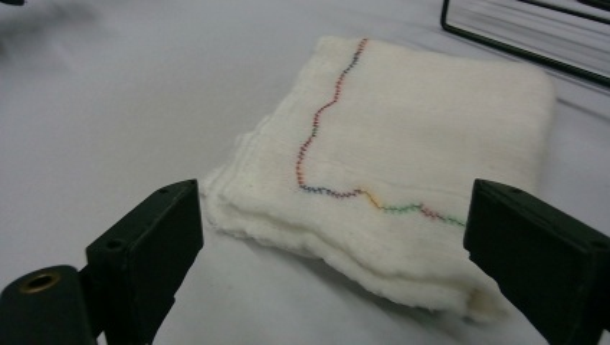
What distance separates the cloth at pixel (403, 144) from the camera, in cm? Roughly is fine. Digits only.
15
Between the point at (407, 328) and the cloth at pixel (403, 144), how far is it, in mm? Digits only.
81
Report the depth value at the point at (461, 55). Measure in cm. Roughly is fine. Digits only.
21
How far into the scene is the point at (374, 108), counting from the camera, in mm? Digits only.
167
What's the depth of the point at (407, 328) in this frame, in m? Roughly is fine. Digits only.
0.12
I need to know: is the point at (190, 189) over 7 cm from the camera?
Yes
